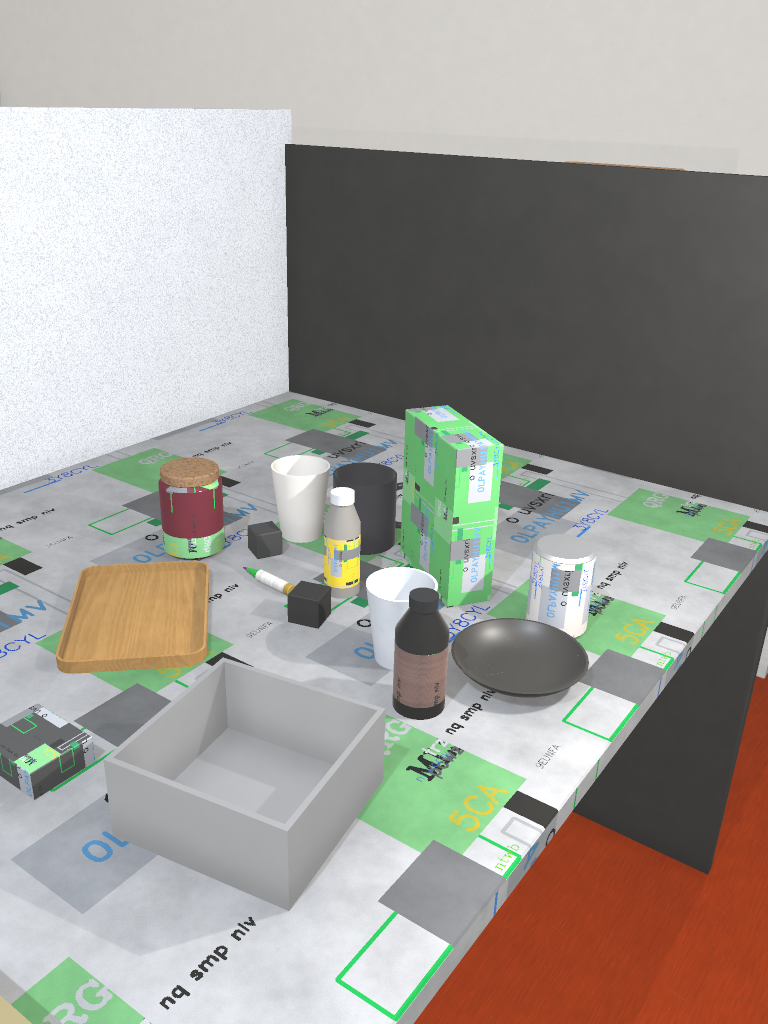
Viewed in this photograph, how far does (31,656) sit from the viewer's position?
1.03 metres

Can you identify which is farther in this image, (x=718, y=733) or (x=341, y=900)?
(x=718, y=733)

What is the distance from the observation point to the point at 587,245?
1.49 meters

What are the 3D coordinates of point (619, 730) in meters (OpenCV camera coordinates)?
(0.243, 0.226, 0.944)

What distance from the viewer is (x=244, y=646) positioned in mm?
1066

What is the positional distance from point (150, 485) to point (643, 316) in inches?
33.27

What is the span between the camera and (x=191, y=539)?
48.74 inches

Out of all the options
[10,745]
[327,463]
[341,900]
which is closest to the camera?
[341,900]

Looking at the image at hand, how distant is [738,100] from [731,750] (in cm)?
308.6

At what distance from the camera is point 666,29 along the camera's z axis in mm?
3717

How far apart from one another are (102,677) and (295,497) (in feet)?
1.27

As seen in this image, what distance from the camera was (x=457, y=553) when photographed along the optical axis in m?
1.13

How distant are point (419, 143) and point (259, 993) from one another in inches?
160.89

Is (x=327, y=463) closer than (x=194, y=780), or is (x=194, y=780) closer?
(x=194, y=780)

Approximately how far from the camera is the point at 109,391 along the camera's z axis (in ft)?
5.20

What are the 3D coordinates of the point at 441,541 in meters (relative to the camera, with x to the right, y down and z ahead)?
(0.072, 0.037, 1.148)

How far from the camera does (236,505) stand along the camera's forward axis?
1.43m

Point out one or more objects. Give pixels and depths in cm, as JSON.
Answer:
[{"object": "bottle", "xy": [342, 545], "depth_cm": 114.1}, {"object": "box", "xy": [450, 502], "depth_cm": 110.7}]
